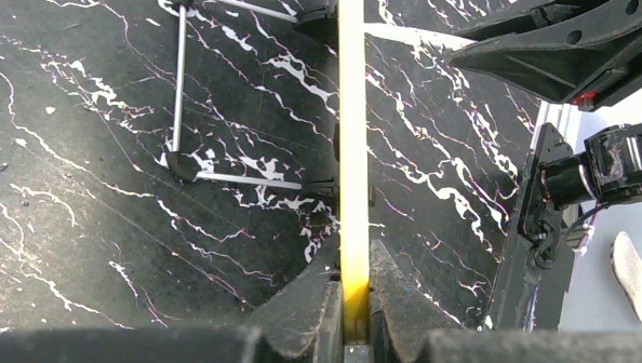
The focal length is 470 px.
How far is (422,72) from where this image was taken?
20.51 inches

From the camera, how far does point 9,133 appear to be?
0.29 m

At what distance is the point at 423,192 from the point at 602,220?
1.265 feet

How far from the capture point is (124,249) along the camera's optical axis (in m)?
0.31

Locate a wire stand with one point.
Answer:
(179, 89)

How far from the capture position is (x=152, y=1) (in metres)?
0.36

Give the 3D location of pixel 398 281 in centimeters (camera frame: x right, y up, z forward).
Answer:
(1.7, -2.2, 10.0)

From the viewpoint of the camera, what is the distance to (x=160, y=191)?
328 millimetres

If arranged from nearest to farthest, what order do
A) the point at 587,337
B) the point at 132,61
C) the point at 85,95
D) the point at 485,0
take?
1. the point at 587,337
2. the point at 85,95
3. the point at 132,61
4. the point at 485,0

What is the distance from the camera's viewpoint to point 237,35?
39.7cm

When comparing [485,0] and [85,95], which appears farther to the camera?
[485,0]

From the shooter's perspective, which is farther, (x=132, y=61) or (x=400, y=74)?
(x=400, y=74)

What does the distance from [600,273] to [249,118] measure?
0.55m

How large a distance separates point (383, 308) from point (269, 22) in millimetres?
376

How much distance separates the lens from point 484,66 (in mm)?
291

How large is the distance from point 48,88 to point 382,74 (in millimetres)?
298

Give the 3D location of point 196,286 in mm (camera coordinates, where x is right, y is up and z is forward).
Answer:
(-84, -72, 324)

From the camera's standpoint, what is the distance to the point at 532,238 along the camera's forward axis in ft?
1.78
